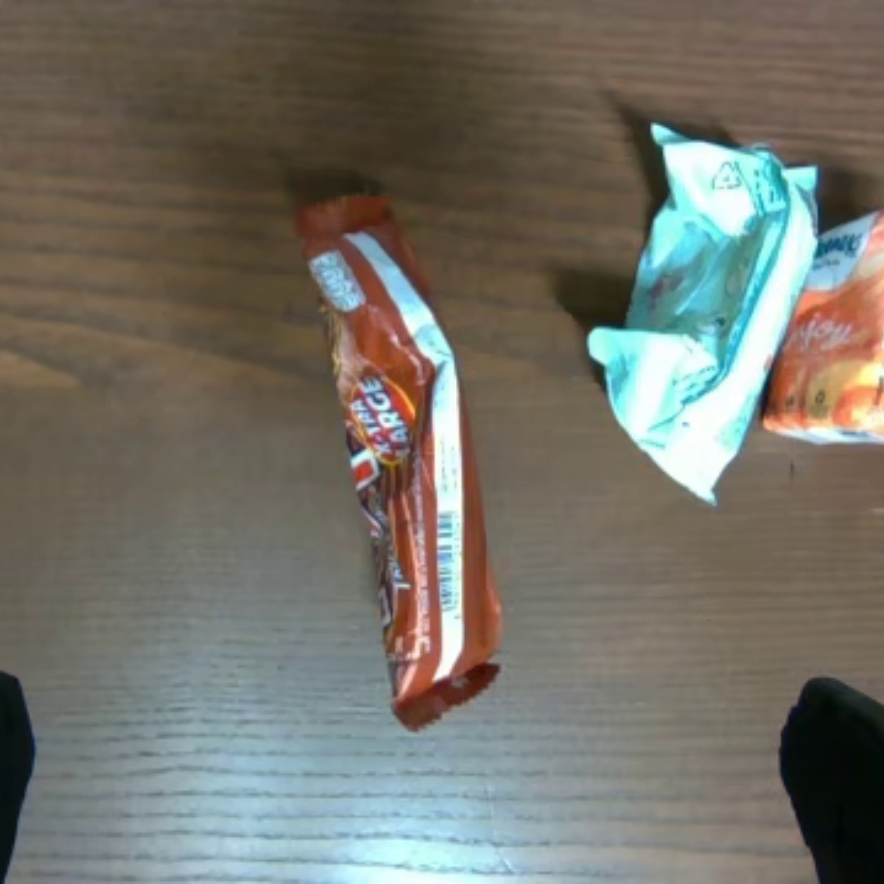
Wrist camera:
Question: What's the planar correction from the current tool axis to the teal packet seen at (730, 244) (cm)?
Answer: right 10.7 centimeters and up 1.7 centimeters

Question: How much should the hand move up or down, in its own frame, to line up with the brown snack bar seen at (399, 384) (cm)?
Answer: down 2.4 centimeters

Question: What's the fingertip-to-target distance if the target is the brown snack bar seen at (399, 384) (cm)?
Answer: 17.1 centimeters

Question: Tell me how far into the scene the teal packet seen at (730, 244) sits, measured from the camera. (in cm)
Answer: 25.8 centimeters

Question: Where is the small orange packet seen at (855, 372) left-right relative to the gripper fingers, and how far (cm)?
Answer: right 14.2 centimeters

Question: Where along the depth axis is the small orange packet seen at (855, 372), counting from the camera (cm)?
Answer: 24.8 centimeters

